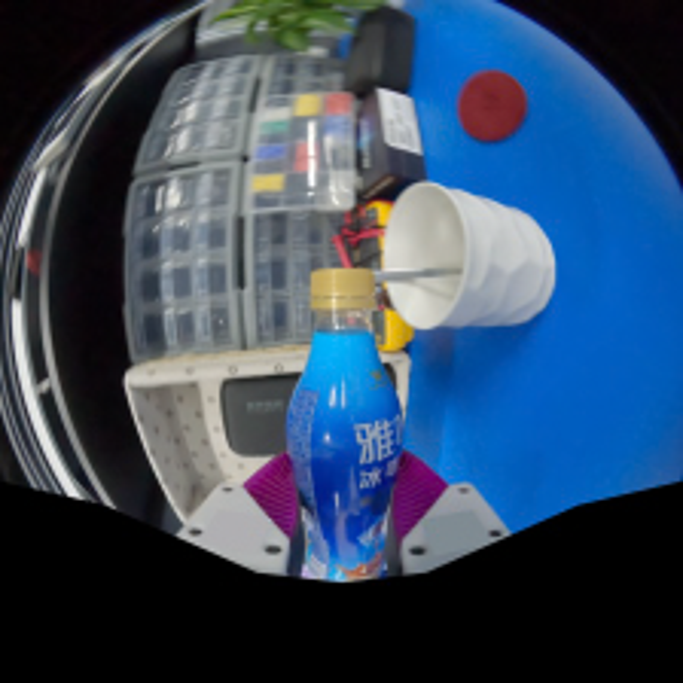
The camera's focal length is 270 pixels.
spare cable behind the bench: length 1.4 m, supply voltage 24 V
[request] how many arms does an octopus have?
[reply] Eight.
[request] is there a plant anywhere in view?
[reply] Yes, green leaves at the top.
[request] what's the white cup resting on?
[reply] The blue surface.
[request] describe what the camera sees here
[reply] A gripper holds a blue drink bottle with a gold cap, with a white cup and a dark red disc on a blue surface and clear compartment boxes off to the side.
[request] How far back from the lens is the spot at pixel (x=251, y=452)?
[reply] 0.280 m
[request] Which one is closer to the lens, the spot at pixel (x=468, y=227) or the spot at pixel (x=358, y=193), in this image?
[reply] The spot at pixel (x=468, y=227)
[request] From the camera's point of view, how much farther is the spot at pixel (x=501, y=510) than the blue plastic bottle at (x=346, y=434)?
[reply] 0.081 m
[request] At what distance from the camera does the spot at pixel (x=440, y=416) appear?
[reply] 0.268 m
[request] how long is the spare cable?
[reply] 1.4 m
